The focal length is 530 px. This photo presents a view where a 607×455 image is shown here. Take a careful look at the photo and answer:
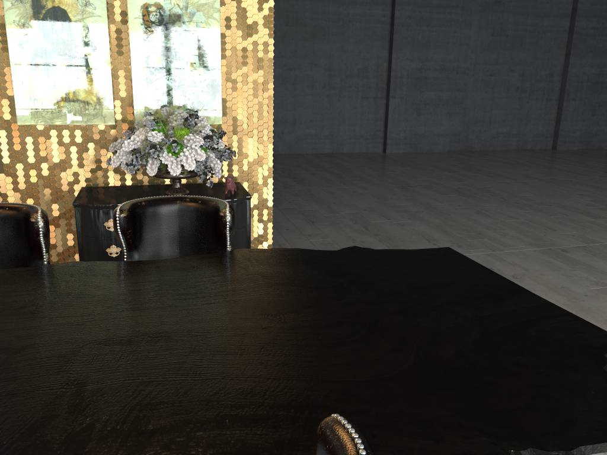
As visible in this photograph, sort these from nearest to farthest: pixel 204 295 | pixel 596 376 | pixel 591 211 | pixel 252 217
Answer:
pixel 596 376, pixel 204 295, pixel 252 217, pixel 591 211

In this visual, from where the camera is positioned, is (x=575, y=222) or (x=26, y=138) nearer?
(x=26, y=138)

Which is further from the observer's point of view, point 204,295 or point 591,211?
point 591,211

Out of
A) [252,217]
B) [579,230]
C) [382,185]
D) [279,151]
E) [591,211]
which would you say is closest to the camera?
[252,217]

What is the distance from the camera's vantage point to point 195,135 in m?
3.81

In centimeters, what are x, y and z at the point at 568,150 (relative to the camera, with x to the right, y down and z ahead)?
(676, -183, 1343)

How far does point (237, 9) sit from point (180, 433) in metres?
3.91

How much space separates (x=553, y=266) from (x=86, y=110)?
427 centimetres

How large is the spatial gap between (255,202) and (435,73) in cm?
869

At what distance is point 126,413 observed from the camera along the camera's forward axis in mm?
1116

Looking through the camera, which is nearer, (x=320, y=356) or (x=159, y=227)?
(x=320, y=356)

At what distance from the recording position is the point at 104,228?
148 inches

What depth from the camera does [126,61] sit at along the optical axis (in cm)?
417

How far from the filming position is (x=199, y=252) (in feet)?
7.69

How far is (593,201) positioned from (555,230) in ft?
6.92

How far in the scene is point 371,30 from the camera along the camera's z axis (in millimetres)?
11547

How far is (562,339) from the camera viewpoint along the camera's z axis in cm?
149

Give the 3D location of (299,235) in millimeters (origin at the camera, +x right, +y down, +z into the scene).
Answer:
(-41, 143, 5635)

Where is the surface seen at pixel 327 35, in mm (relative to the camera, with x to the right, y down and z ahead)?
(516, -4022, 11303)

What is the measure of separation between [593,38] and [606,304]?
37.4ft

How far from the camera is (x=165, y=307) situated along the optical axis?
1.63 metres

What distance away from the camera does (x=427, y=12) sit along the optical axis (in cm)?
1162

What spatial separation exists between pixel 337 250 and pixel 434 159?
975 centimetres
